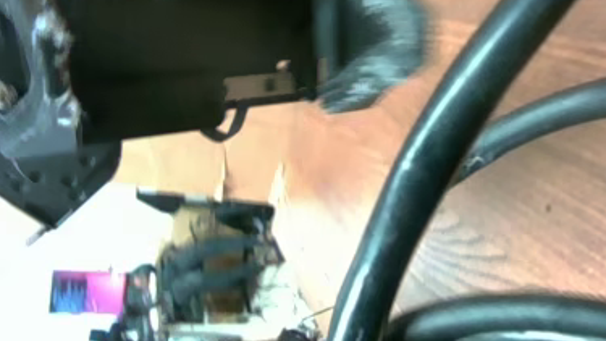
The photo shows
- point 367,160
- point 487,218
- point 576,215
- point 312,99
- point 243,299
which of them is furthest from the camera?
point 243,299

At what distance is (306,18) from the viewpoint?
0.203 meters

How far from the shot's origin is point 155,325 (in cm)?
269.0

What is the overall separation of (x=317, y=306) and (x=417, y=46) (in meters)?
0.643

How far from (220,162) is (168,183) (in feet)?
0.306

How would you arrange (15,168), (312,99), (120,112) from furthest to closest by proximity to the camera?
(15,168) → (312,99) → (120,112)

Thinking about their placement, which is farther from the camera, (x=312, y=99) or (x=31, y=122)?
(x=312, y=99)

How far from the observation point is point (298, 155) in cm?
90.4

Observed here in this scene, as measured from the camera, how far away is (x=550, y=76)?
1.192ft

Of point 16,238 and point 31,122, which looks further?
point 16,238

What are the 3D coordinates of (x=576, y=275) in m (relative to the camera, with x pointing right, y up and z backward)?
(0.176, -0.068, -0.322)

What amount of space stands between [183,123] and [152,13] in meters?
0.039

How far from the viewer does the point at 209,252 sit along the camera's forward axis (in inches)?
140.39

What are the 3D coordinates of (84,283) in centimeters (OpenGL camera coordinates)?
(-112.0, -58.5, -283.6)

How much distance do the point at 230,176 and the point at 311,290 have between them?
28.5 centimetres

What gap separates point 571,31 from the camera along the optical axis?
34.8 centimetres

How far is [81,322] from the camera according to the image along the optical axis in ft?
9.190

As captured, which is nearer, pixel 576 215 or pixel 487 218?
pixel 576 215

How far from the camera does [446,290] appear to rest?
1.486ft

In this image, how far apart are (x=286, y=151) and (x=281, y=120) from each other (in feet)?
0.199

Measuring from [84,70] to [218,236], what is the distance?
11.245 feet

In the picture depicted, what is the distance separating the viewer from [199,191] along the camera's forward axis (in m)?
0.944

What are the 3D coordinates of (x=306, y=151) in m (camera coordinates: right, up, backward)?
(0.008, 0.032, -0.869)
